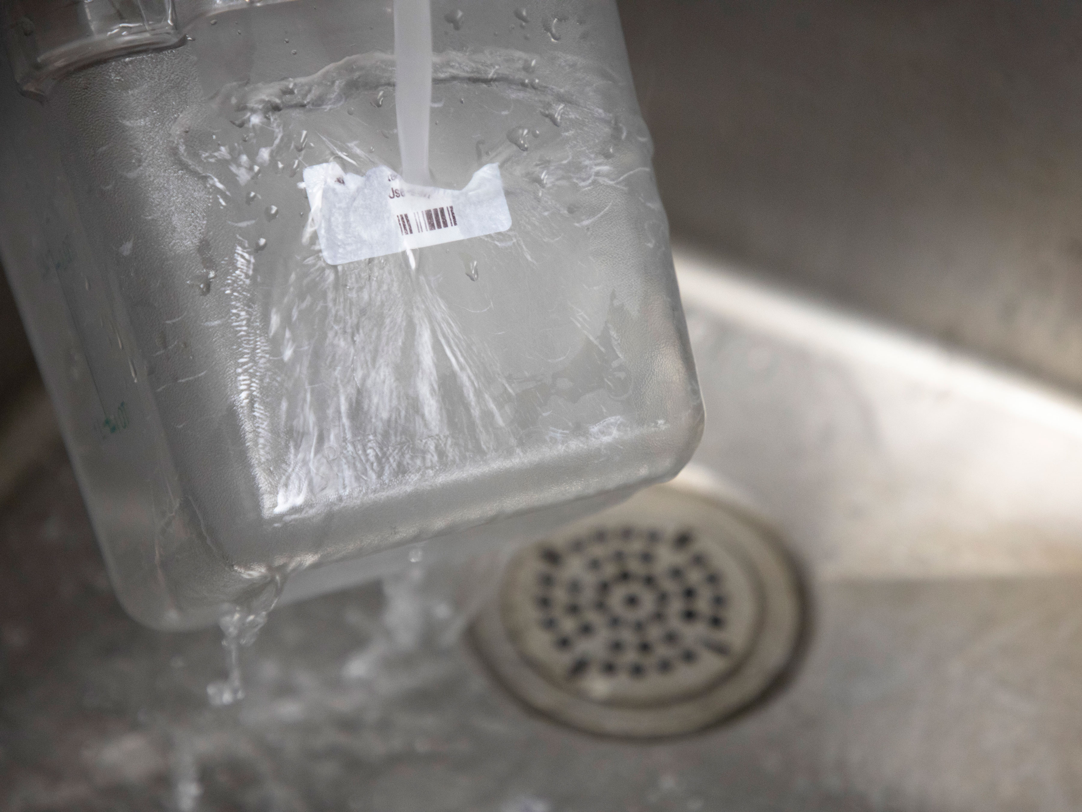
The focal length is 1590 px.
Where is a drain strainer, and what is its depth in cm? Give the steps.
Location: (646, 618)
Opposite edges: (477, 644), (795, 589)
Size in pixels = sqrt((795 - 477)**2 + (644 - 589)**2) = 323 px
Actual size ~ 11.7 cm
Distance from the camera = focal length * actual size / size in pixels = 1590 * 11.7 / 323 = 57.6 cm
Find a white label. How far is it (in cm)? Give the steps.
Location: (397, 211)
Opposite edges: (313, 213), (510, 211)
Size in pixels = sqrt((510 - 313)**2 + (213 - 211)**2) = 197 px
Actual size ~ 4.6 cm
Distance from the camera = focal length * actual size / size in pixels = 1590 * 4.6 / 197 = 37.1 cm
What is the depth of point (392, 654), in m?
0.567
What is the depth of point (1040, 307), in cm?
59.9
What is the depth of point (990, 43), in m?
0.551
